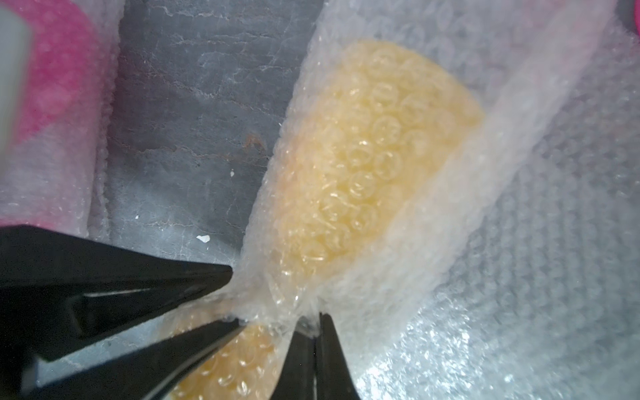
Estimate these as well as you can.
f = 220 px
is point (469, 321) nearer to camera compared to point (82, 179)

yes

depth from camera for point (439, 373)
Roughly is fine.

15 cm

is point (578, 372) more distant from the lens than point (187, 61)

no

how far away is point (82, 179) from point (469, 321)
Roughly is fine.

30 cm

Ranking point (347, 348) and point (248, 87) by distance from the camera, which comes out farther?

point (248, 87)

Not the pixel distance, the real one: how far is point (248, 87) from point (347, 348)? Roughly is fine.

19 cm

